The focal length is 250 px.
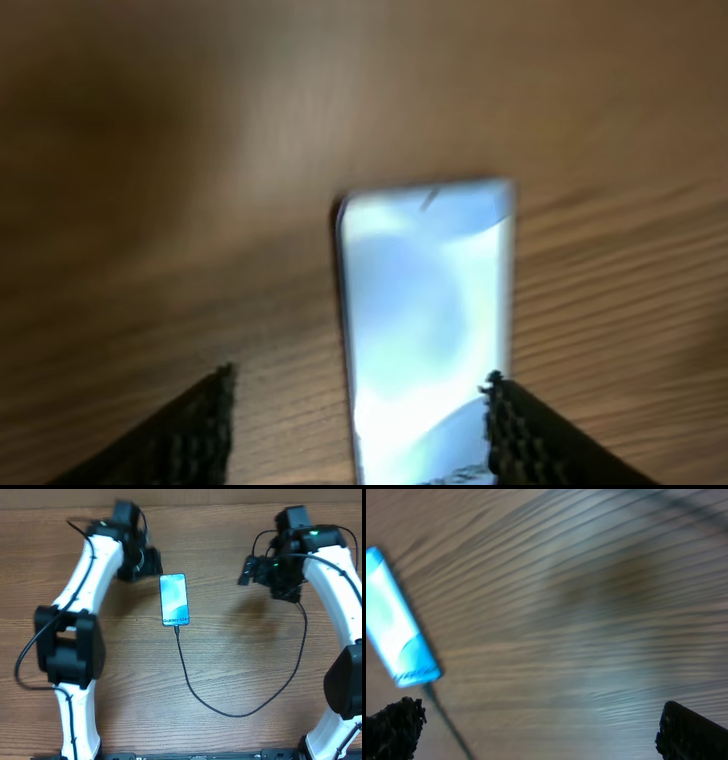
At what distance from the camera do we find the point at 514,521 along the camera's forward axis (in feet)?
0.680

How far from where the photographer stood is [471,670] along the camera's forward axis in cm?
27.3

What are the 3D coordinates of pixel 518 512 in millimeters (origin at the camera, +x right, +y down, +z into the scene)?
(-24, -95, 204)

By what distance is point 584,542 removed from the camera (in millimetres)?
198

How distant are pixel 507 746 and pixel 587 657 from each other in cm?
16.2

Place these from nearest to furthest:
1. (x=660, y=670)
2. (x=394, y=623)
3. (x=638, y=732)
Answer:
(x=660, y=670)
(x=638, y=732)
(x=394, y=623)

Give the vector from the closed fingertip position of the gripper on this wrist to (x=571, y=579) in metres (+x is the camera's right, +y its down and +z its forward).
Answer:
(0.023, -0.073, 0.116)

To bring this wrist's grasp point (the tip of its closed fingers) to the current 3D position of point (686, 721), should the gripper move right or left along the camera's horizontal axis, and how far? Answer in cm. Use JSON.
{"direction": "right", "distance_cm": 4.7}

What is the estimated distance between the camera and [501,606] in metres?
0.237

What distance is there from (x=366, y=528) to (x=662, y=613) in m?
0.299

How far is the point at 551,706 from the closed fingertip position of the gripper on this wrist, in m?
0.175

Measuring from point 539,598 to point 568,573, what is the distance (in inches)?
1.39

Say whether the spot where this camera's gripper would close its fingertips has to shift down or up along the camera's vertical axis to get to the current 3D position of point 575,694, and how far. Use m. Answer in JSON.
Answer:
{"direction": "down", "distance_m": 0.036}

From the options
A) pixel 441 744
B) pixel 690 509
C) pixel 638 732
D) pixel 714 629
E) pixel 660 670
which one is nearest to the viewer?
pixel 690 509

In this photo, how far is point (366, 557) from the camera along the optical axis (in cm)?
24.8

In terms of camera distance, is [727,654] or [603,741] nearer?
[727,654]

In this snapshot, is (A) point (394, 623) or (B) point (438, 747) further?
(B) point (438, 747)

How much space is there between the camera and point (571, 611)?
22.1cm

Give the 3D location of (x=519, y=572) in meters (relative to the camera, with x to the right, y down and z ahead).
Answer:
(-0.025, -0.047, 0.221)

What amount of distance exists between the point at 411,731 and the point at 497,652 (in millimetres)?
169

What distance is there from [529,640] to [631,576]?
111 mm

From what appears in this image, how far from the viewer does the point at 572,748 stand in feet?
0.898

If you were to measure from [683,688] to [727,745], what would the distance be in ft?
0.567

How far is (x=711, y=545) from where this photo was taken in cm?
17.7

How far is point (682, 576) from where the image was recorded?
0.619ft

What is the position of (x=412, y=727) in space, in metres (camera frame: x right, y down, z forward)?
(-0.049, 0.038, 0.088)

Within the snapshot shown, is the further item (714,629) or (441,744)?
(441,744)
